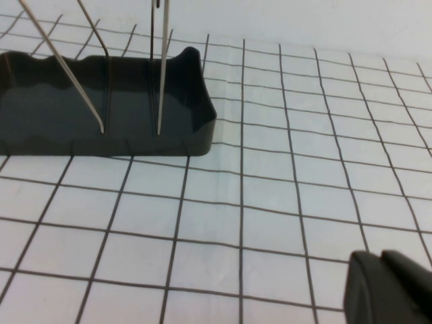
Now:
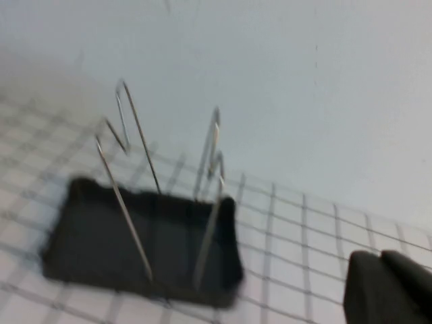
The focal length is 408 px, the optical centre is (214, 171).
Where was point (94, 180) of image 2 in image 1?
[26, 53]
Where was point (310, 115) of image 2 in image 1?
out of view
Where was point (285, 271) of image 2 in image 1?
[264, 115]
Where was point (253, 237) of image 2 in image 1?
[225, 89]
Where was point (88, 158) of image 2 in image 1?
[21, 36]
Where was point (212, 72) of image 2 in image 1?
out of view
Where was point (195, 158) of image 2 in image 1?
[148, 23]
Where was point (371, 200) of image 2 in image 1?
[353, 35]
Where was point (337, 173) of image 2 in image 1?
[312, 8]
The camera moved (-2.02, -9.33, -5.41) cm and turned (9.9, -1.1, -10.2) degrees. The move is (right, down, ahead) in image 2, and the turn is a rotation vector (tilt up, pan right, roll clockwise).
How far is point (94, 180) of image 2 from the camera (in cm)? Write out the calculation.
Same point in image 1: (26, 53)
Lens distortion: small
Corrected for the turn = (26, 53) rotated by (-9.9, 1.1, 10.2) degrees = (59, 98)
Shift in y = 98 - 180 = -82 px
Pixels from centre = 98 - 171 = -73 px
Depth = (focal length × move down - pixels from centre × move ahead) / shift = (408 × (-9.33) - (-73) × (-5.41)) / (-82) = (-3806.64 - 394.93) / (-82) = -4201.57 / (-82) = 51.2 cm
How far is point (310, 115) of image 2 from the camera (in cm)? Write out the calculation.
Same point in image 1: out of view, so can't triangulate
Depth ≈ 58.1 cm
